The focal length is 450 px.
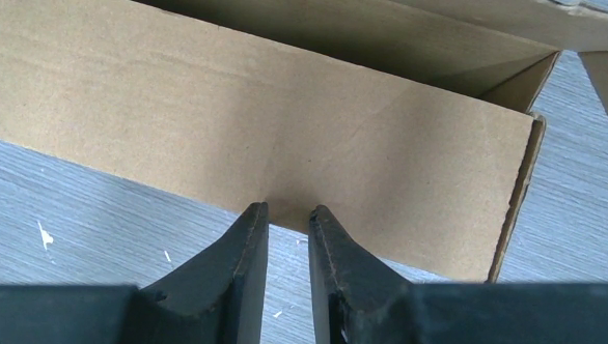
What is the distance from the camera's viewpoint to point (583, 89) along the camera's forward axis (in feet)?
1.032

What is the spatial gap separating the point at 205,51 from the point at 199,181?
4.4 centimetres

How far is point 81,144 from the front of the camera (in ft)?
0.502

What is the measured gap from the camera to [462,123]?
0.146 metres

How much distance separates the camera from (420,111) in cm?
14.6

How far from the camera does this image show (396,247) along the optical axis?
0.149m

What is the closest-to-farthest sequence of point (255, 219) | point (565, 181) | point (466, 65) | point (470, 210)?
1. point (255, 219)
2. point (470, 210)
3. point (466, 65)
4. point (565, 181)

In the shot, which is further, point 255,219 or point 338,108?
point 338,108

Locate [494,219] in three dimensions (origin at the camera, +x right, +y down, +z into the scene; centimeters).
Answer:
(6.2, 1.5, 14.7)

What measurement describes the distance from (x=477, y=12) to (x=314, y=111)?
0.186 ft

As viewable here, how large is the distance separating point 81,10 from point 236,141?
0.227ft

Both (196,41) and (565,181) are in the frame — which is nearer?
(196,41)

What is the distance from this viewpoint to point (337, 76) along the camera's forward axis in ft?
0.480

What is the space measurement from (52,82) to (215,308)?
0.126 m

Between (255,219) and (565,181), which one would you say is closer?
(255,219)

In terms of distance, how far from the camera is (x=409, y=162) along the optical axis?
0.483ft

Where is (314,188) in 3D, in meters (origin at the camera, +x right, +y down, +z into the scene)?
(0.004, 0.005, 0.149)

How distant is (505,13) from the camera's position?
4.89 inches

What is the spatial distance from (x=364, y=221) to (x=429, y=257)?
24 millimetres

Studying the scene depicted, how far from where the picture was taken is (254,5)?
0.562 ft

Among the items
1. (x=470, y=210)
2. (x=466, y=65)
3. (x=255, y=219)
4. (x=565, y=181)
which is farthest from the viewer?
(x=565, y=181)

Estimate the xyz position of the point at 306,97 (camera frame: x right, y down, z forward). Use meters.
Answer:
(0.001, -0.024, 0.147)

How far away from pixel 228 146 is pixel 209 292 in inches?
3.12
